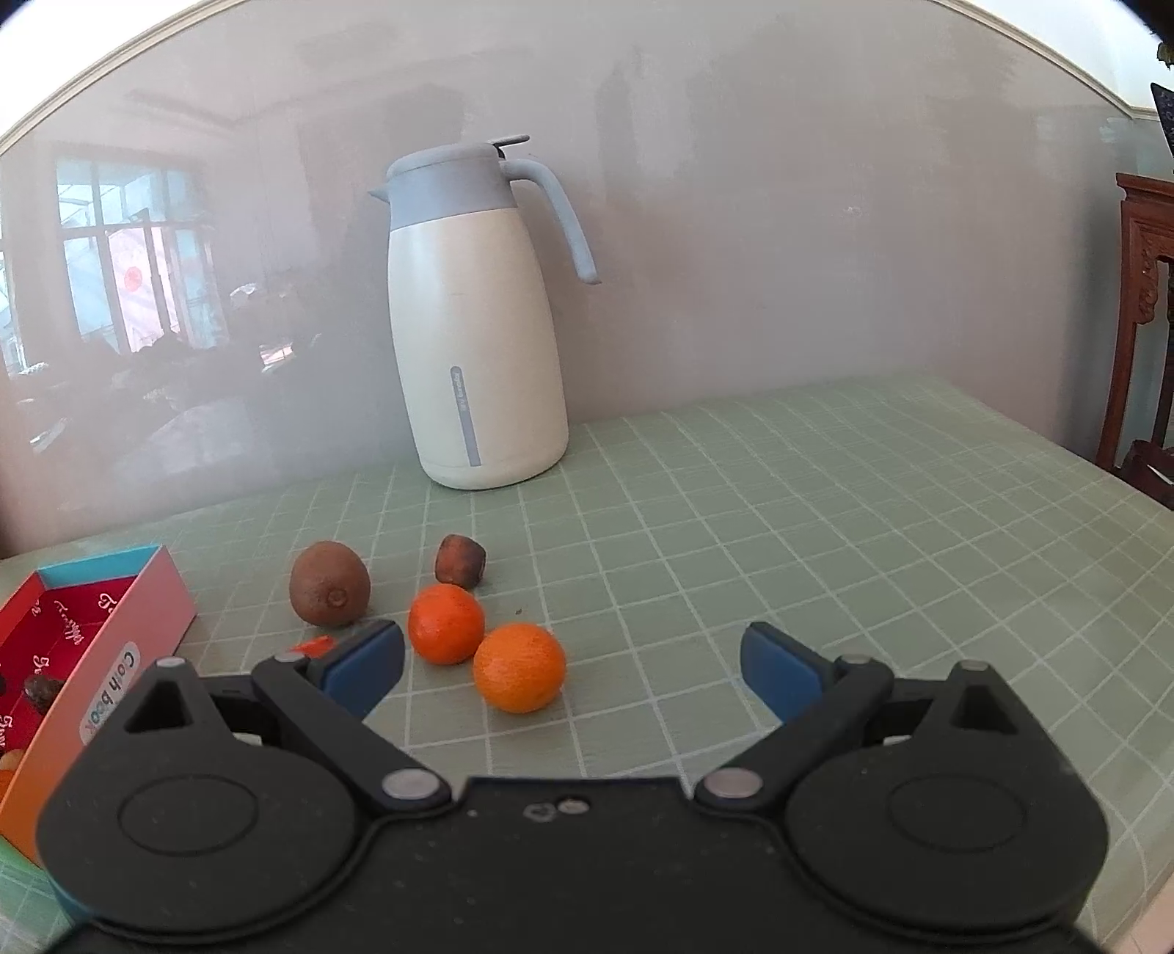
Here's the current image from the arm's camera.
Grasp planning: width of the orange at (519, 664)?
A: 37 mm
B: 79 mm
A
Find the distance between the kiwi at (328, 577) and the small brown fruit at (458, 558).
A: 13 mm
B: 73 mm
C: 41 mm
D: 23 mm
B
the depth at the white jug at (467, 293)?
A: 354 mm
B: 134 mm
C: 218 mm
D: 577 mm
A
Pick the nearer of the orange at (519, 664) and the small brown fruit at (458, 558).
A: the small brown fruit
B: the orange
B
